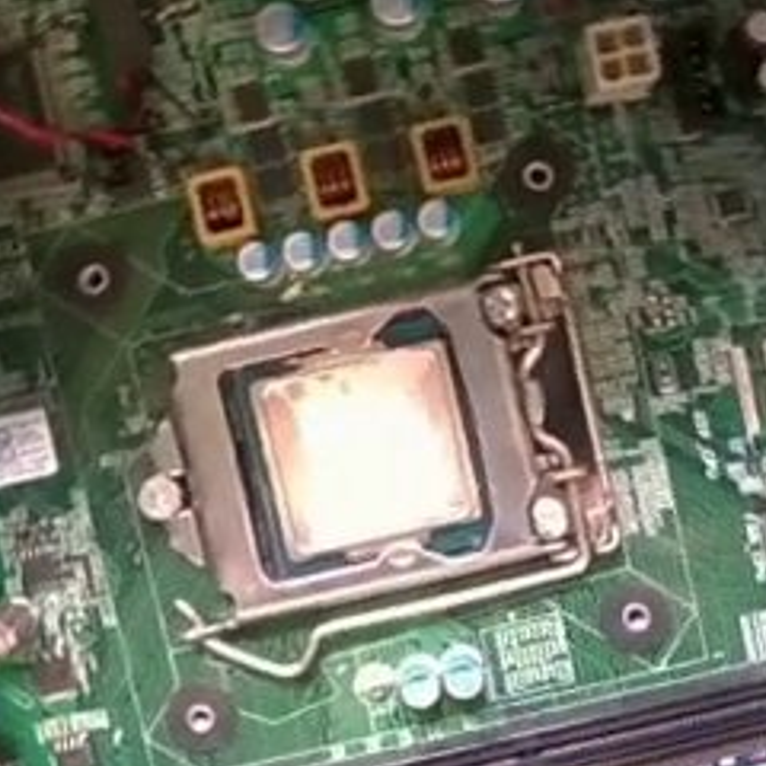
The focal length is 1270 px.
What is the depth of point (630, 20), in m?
0.19
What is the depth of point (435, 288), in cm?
20.6
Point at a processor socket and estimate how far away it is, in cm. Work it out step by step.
Location: (355, 458)
Opposite edges: (170, 533), (588, 415)
Size in the image = √((588 − 170)² + (533 − 415)²) = 434 px
Physical size ≈ 7.2 cm
Distance from the camera = focal length × physical size / size in the image = 1270 × 7.2 / 434 = 21.1 cm
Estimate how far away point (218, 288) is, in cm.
20.8
